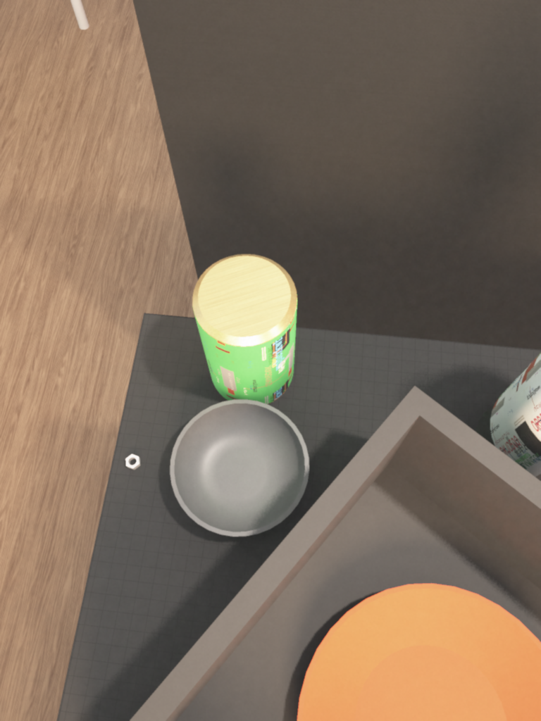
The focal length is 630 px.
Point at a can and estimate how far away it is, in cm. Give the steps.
Pixel: (247, 327)
Opposite edges: (197, 325), (295, 331)
Apparent span = √((295 − 197)² + (331 − 325)²) = 98 px
Real span ≈ 6.4 cm
Distance from the camera = focal length × real span / apparent span = 630 × 6.4 / 98 = 41.1 cm
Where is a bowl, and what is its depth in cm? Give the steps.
Pixel: (239, 467)
Opposite edges: (170, 467), (308, 467)
Apparent span = 308 − 170 = 138 px
Real span ≈ 9.8 cm
Distance from the camera = focal length × real span / apparent span = 630 × 9.8 / 138 = 44.7 cm
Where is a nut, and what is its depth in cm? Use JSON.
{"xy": [135, 465], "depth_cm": 46.9}
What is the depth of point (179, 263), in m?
1.493
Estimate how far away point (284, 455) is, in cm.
46.7
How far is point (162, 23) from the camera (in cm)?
46.9
